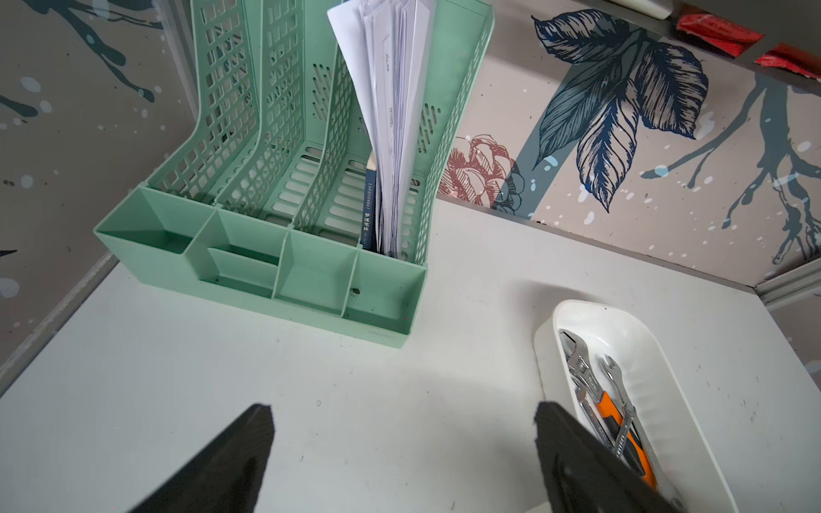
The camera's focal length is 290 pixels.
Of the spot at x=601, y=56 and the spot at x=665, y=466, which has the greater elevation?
the spot at x=601, y=56
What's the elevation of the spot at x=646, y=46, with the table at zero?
around 28.4cm
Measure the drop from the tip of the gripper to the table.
around 25.8cm
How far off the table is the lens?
around 36.1cm
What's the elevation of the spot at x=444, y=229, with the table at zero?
around 0.0cm
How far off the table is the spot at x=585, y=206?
around 3.8cm
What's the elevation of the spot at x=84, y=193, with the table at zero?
around 3.4cm
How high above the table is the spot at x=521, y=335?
around 0.0cm
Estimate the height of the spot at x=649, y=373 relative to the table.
around 4.1cm
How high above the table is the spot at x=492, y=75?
around 19.3cm
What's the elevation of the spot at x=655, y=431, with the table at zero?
around 2.1cm
